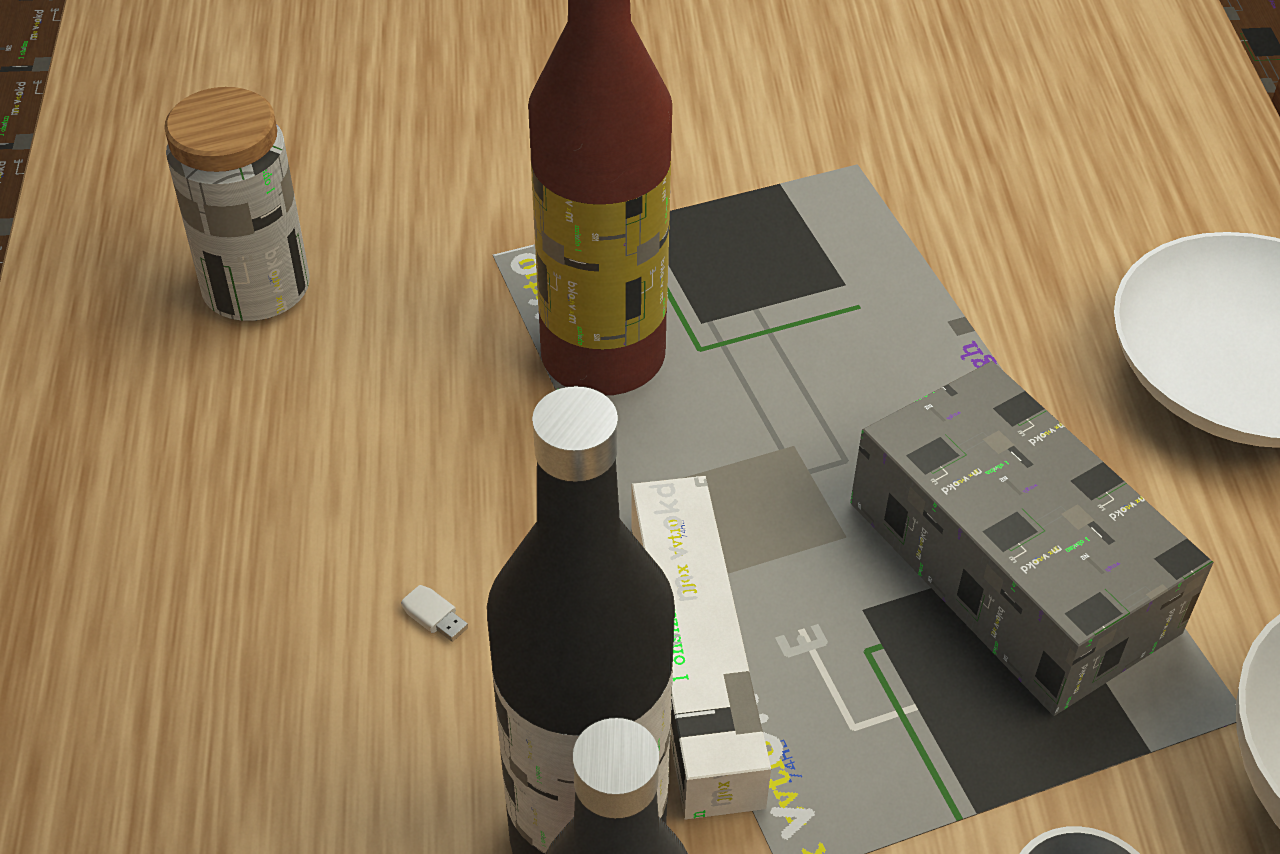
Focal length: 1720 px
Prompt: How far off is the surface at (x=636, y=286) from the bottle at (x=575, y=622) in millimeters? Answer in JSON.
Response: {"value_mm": 340}

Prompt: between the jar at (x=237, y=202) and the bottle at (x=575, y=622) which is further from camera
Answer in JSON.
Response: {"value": "jar"}

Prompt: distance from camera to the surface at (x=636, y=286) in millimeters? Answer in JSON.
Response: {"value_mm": 957}

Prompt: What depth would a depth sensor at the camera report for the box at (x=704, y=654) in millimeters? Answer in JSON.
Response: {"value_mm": 850}

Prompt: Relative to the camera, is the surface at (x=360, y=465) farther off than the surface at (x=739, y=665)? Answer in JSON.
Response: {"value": true}

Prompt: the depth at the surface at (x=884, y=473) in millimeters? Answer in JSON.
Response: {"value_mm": 916}

